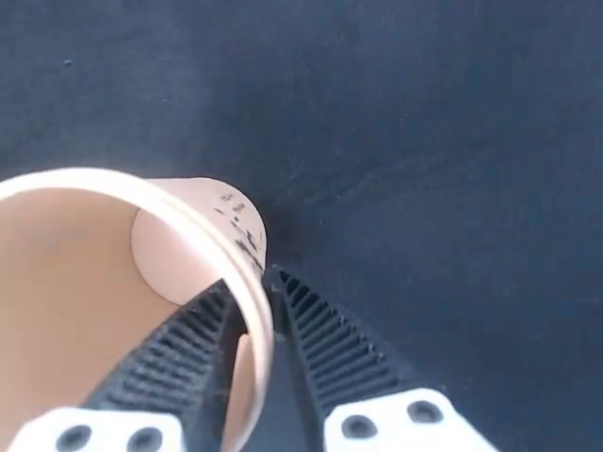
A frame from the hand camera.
the spot at column 89, row 138 camera range (meters)	0.178
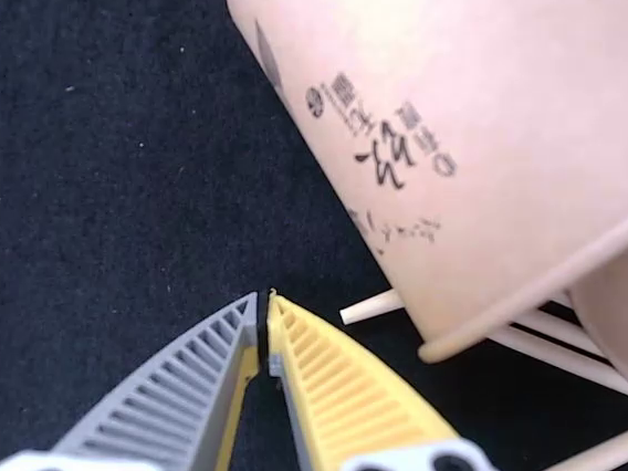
the spot at column 144, row 98 camera range (meters)	0.131
